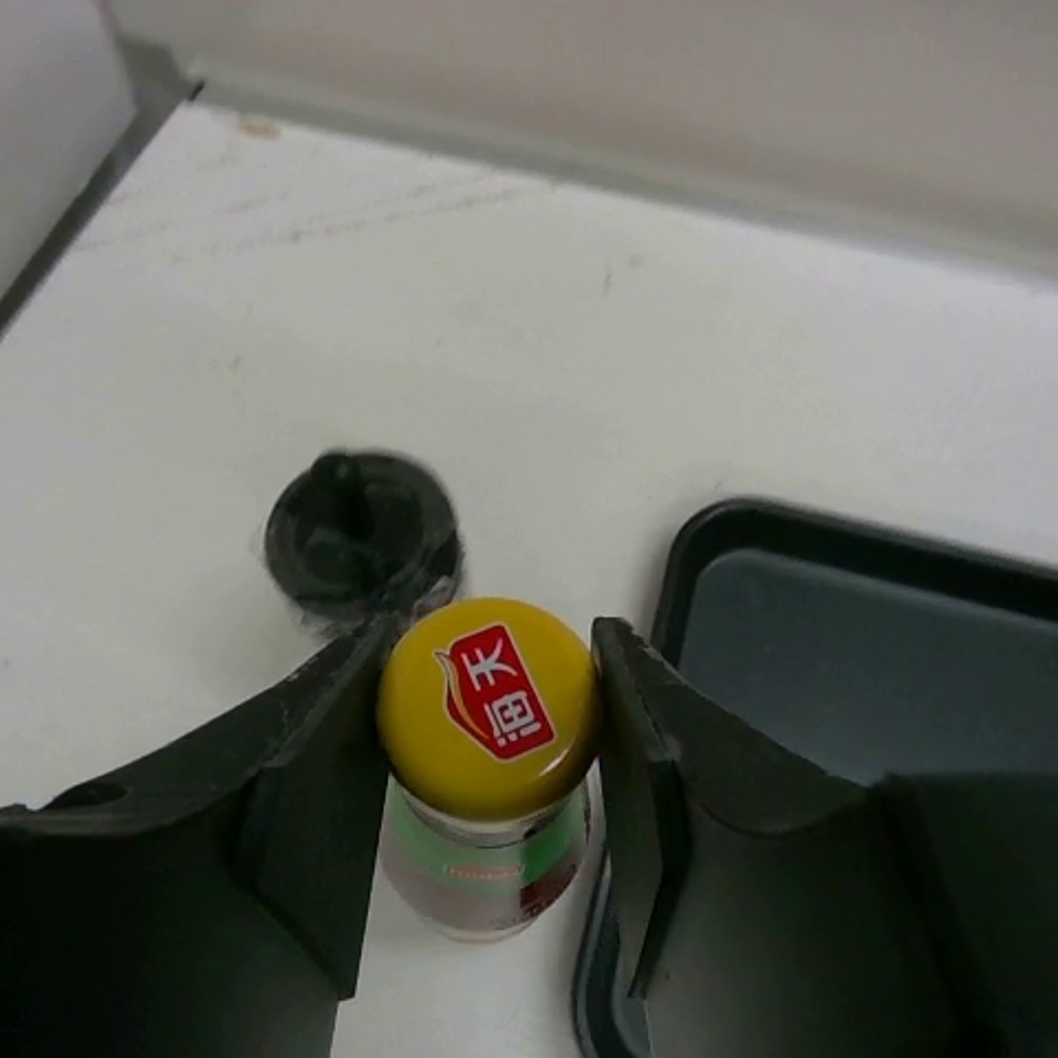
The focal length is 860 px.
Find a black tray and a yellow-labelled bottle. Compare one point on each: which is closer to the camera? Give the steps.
Black tray: pixel (946, 660), depth ≈ 36.6 cm
Yellow-labelled bottle: pixel (490, 706), depth ≈ 11.9 cm
Comparison: 11.9 < 36.6
Closer to the camera: yellow-labelled bottle
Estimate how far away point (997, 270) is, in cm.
46.6
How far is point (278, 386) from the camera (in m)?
0.431
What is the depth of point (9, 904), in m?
0.043
